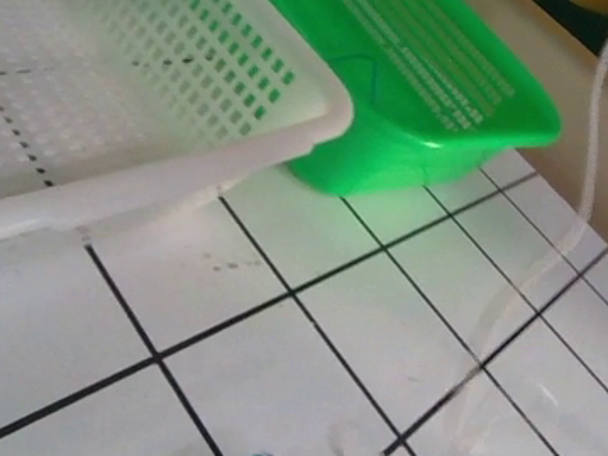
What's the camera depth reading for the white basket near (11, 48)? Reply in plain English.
I'd say 16.3 in.

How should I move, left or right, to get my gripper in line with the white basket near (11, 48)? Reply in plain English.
For the white basket near (11, 48), it's left.

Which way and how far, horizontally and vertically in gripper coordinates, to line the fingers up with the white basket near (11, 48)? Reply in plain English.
Go 7.2 in to the left and 2.3 in down.

